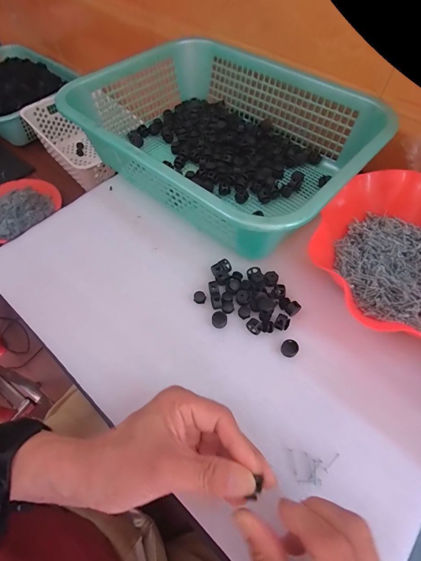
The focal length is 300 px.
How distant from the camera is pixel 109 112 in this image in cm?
47.8

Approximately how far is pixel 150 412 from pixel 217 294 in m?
0.15

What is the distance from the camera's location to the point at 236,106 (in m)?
0.54

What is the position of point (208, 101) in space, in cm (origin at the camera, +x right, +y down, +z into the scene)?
(-0.5, -33.4, 56.4)

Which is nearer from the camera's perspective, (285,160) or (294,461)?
(294,461)

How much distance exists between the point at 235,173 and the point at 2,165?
722 millimetres

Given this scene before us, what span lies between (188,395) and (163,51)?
535 mm

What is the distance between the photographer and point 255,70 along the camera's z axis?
48.3 centimetres

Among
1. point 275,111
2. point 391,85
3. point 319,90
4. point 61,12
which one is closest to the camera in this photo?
point 391,85

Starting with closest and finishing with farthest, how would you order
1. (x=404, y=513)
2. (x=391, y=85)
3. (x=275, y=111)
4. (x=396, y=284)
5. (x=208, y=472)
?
(x=208, y=472), (x=404, y=513), (x=396, y=284), (x=391, y=85), (x=275, y=111)

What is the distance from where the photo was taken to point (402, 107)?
1.299 feet

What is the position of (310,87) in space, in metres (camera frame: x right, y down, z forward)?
(0.146, -0.282, 0.442)

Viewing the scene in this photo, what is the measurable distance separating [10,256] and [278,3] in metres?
0.49

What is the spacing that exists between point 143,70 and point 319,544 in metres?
0.61

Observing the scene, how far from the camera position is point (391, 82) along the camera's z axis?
1.270 ft

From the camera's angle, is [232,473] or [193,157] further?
[193,157]

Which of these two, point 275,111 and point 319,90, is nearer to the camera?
point 319,90

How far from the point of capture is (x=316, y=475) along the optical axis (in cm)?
25.9

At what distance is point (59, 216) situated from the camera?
0.42 metres

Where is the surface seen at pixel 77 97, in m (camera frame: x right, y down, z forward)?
(-0.186, -0.257, 0.424)

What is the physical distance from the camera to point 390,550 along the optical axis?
235 mm

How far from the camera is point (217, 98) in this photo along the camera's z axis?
1.822ft

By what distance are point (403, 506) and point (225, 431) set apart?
170 mm
